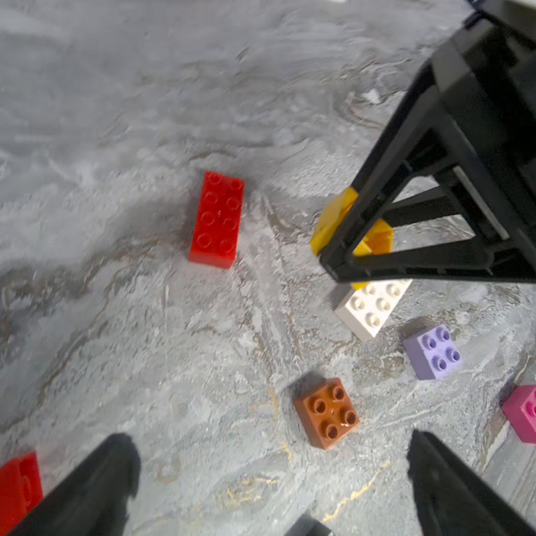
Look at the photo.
How far sideways must you move the gripper to be aligned with the orange brick? Tell me briefly. Answer: Roughly 1.3 in to the right for the orange brick.
Along the approach axis, how far is the orange brick ahead of the jaws? Tell me briefly. Answer: Roughly 3.9 in ahead of the tips.
